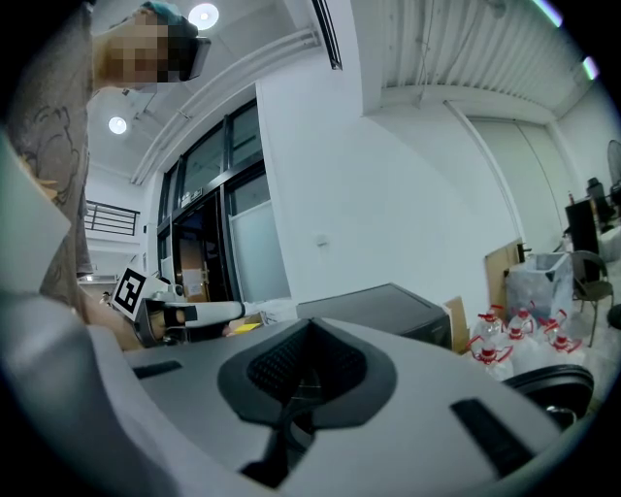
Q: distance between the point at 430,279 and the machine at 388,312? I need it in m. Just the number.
0.89
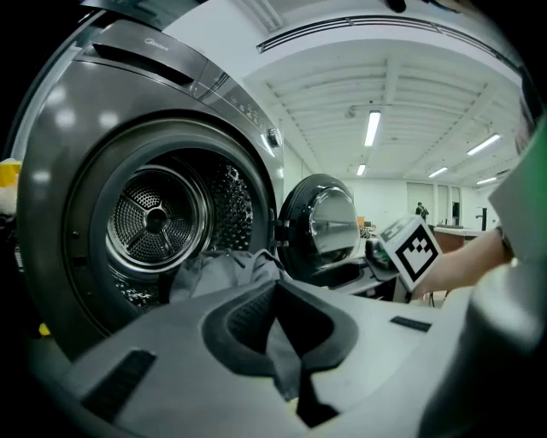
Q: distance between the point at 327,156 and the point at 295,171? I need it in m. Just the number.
1.63
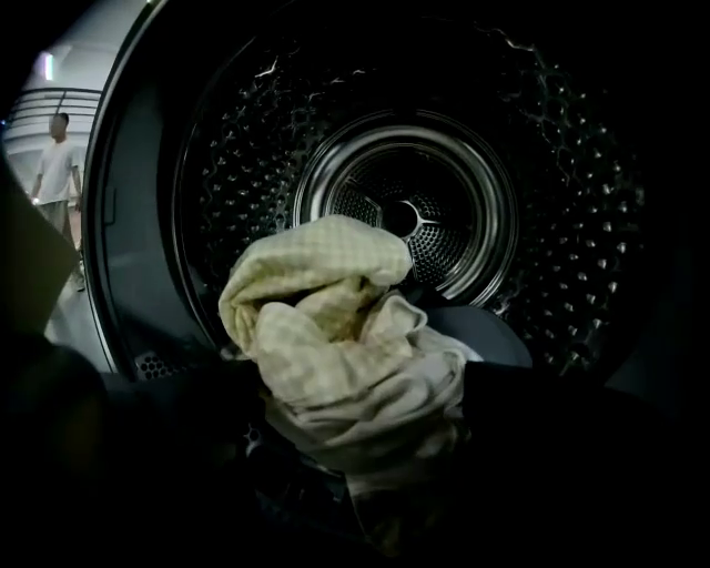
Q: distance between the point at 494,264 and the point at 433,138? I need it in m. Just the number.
0.34
